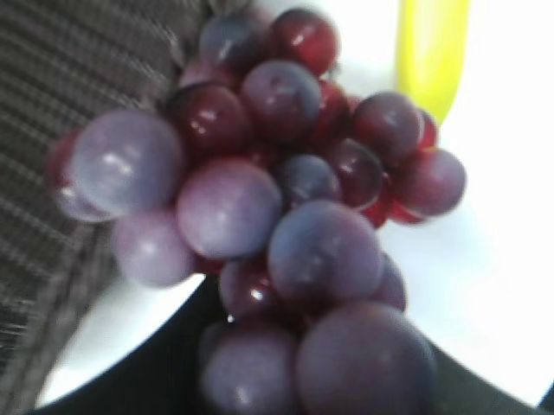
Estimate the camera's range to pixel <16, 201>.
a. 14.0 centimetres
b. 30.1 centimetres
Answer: b
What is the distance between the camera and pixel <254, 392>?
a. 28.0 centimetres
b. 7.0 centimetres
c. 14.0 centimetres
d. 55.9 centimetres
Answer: b
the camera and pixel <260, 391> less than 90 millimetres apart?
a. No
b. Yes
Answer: b
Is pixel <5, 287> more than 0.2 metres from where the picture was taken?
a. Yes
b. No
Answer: a
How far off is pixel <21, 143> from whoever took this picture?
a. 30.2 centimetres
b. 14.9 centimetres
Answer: a
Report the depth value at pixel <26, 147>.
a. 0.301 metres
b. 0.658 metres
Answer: a
